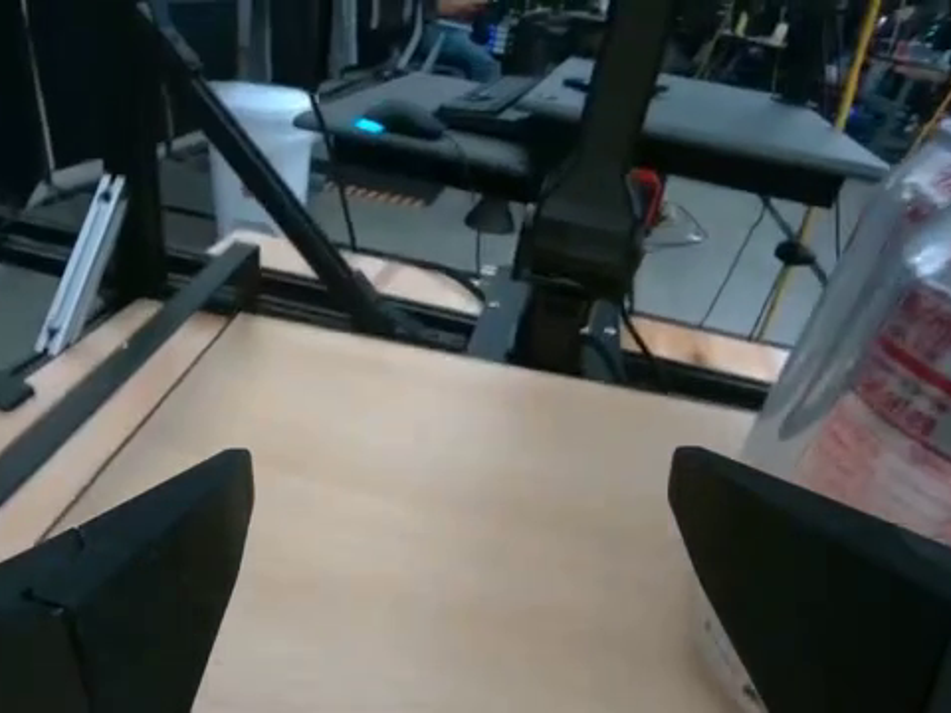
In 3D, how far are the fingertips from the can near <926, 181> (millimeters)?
About 141 millimeters.

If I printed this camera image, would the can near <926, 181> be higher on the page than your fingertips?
Yes.

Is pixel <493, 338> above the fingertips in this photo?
Yes.

